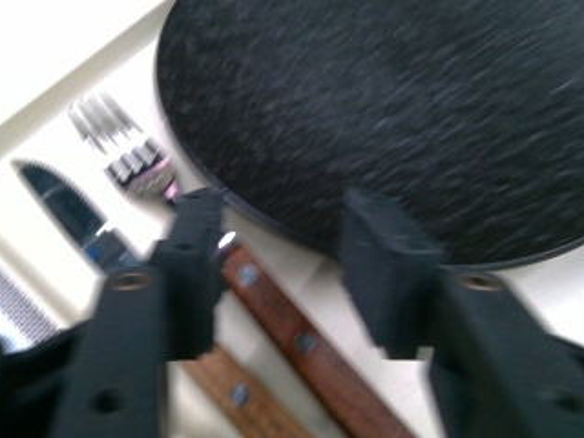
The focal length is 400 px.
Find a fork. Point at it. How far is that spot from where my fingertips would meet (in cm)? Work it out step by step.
Where the fingertips would meet: at (290, 245), depth ≈ 11.4 cm
Fork: at (137, 163), depth ≈ 17.4 cm
Ahead = object depth - fingertip depth = 17.4 - 11.4 = 6.0 cm
Right of the fingertips ≈ -6.2 cm
Down from the fingertips ≈ -3.2 cm
Total distance = √(ahead² + right² + down²) = √(6.0² + (-6.2)² + (-3.2)²) = 9.2 cm
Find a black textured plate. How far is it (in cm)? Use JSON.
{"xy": [451, 104], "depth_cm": 17.3}
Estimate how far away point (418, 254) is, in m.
0.075
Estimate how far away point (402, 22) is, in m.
0.200
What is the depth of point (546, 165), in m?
0.159
